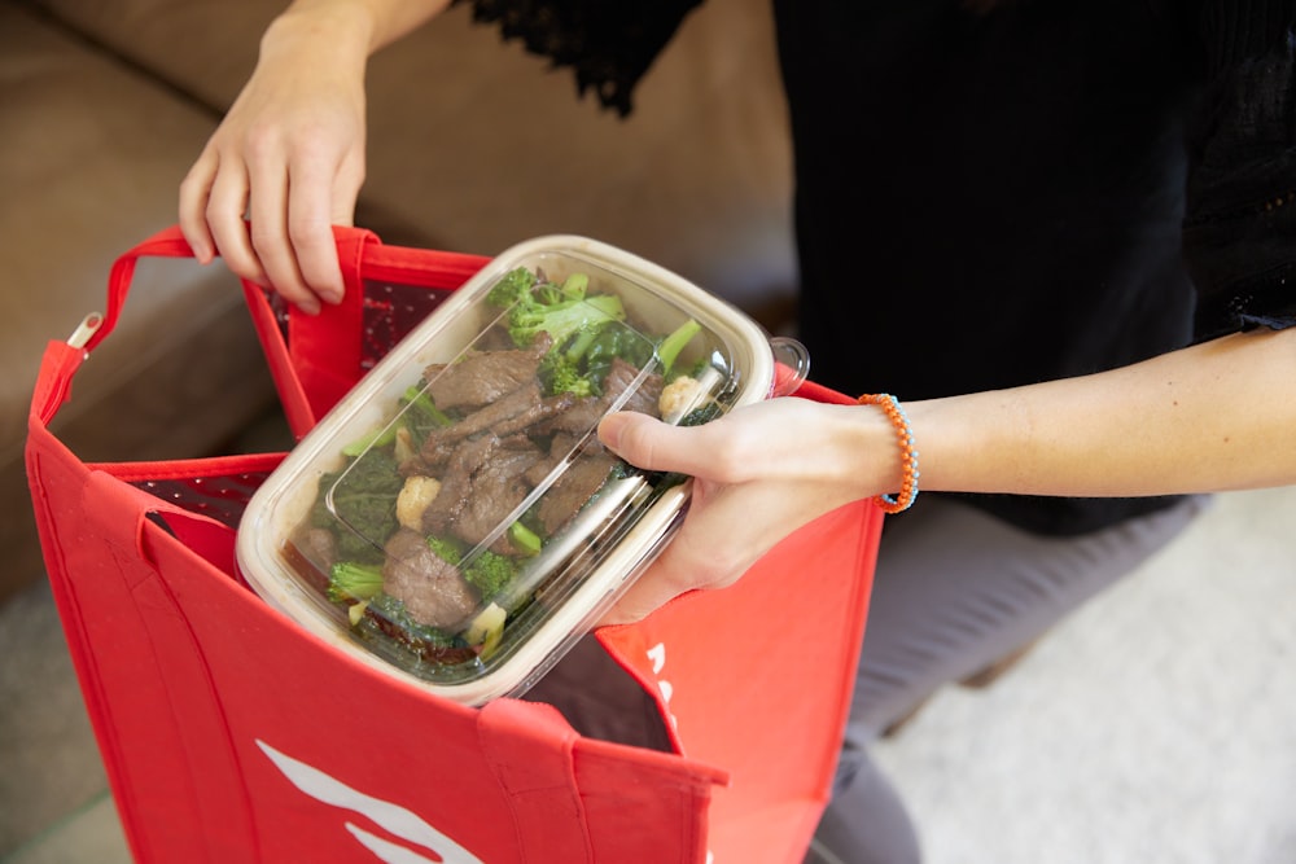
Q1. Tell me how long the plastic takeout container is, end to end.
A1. 21.8 centimetres.

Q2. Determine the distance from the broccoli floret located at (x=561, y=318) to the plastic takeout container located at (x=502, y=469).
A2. 7.8 centimetres.

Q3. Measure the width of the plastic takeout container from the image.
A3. 14.0 centimetres.

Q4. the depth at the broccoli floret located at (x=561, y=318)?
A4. 65.1 centimetres.

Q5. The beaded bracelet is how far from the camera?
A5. 60.6 centimetres.

